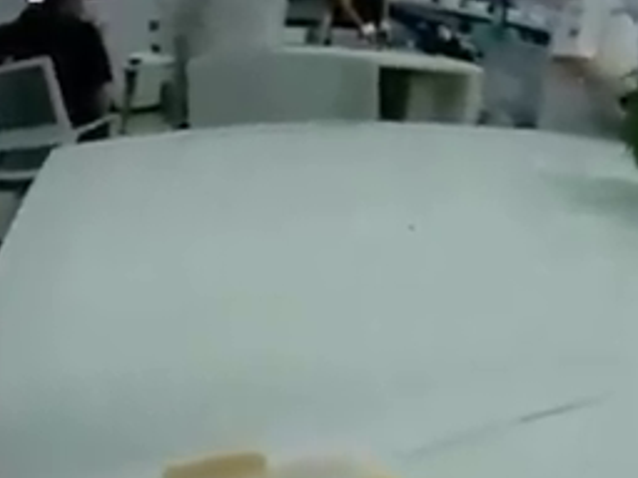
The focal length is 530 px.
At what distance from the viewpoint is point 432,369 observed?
39.0 centimetres

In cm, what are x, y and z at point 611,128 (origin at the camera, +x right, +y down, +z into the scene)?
(92.5, -40.9, 152.5)

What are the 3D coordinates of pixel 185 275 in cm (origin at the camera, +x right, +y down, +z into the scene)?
(-13.3, 3.2, 51.7)

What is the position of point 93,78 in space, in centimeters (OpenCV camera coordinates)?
(-97.6, -72.6, 206.7)

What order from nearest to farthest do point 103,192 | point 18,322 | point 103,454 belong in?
point 103,454 < point 18,322 < point 103,192

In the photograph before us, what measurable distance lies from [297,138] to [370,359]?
705 mm

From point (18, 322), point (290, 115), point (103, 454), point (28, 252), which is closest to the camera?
point (103, 454)

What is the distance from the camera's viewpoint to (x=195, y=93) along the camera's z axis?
1.096m

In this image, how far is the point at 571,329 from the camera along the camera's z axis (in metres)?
0.449

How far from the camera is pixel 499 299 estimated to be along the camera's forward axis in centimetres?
49.2

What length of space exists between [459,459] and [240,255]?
327mm

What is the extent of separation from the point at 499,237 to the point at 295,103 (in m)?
0.691

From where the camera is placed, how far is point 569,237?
66.4cm

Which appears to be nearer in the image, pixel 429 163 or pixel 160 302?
pixel 160 302

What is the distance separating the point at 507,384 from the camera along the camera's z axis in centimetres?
37.5

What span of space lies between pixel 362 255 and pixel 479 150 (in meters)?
0.597

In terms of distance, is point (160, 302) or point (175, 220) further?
point (175, 220)

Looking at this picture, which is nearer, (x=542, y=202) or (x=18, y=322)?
(x=18, y=322)

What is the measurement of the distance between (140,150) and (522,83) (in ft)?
5.499

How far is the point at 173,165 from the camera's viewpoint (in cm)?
86.2

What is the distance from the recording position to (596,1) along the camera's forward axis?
1416 millimetres

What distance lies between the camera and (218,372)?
383 millimetres

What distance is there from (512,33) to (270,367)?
4.958 m
